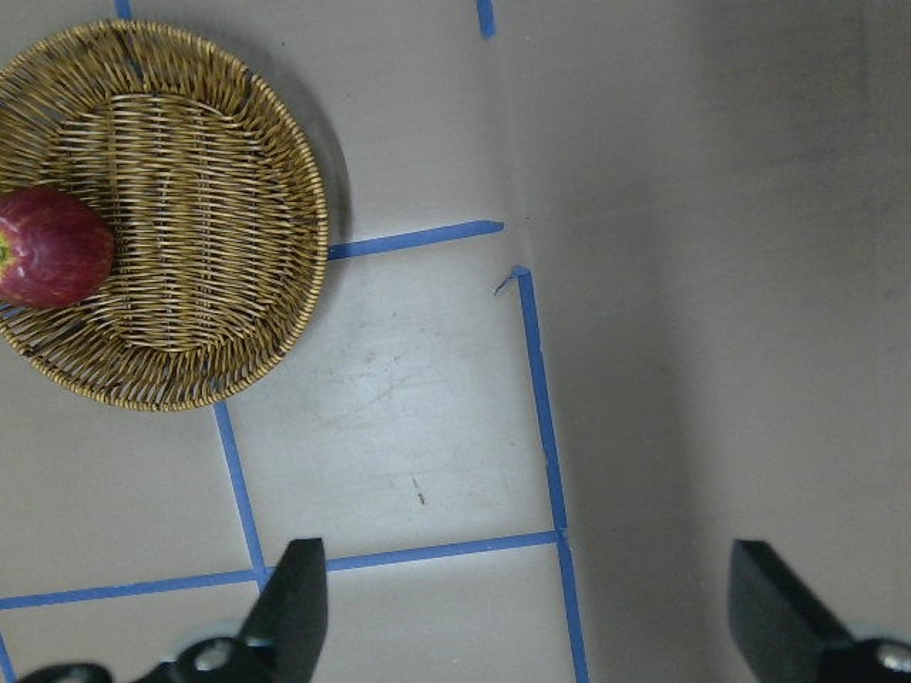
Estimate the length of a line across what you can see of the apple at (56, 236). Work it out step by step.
Real size ~ 7.4 cm
Edges: (56, 189), (56, 306)
Size in the image = 306 - 189 = 117 px
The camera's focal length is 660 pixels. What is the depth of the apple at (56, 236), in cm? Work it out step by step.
Depth = focal length * real size / size in the image = 660 * 7.4 / 117 = 41.7 cm
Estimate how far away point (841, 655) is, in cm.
10.8
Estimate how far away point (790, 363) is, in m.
0.462
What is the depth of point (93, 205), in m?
0.456
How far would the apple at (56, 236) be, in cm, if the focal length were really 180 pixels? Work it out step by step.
Depth = focal length * real size / size in the image = 180 * 7.4 / 117 = 11.4 cm
